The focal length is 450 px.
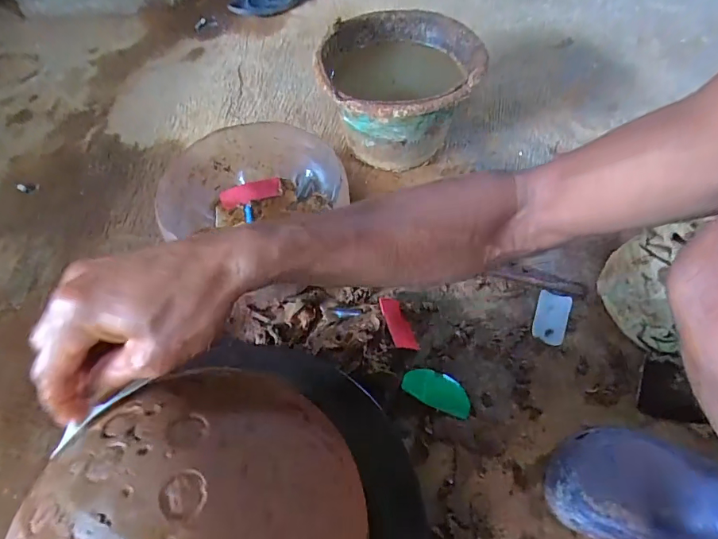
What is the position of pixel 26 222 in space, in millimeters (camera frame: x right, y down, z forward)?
(-523, -74, 693)

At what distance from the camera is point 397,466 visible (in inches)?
19.00

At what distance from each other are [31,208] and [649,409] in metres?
0.918

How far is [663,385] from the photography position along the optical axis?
53.1 cm

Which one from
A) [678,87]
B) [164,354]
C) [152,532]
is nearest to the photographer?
[152,532]

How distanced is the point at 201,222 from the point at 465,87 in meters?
0.417

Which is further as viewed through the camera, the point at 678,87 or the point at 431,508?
the point at 678,87

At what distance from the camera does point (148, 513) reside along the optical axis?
8.85 inches

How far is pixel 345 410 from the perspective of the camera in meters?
0.492

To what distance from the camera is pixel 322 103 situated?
88.4 centimetres

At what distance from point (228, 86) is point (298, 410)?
77.8cm

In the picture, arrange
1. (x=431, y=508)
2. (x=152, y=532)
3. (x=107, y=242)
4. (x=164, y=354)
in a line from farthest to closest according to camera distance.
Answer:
(x=107, y=242), (x=431, y=508), (x=164, y=354), (x=152, y=532)

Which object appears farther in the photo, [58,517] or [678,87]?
[678,87]

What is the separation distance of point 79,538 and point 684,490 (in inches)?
19.40

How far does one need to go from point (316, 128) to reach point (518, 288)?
0.455 metres

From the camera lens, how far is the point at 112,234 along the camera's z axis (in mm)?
671

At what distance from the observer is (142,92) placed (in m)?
0.844

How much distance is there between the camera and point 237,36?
1.047 meters

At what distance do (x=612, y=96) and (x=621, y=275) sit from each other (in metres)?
0.478

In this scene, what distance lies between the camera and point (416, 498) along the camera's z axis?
473 mm

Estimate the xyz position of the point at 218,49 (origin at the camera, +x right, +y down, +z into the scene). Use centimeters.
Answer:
(-31.2, -48.9, 96.8)

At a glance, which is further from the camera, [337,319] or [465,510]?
[337,319]

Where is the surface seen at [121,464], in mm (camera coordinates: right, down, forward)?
(-127, 104, 241)
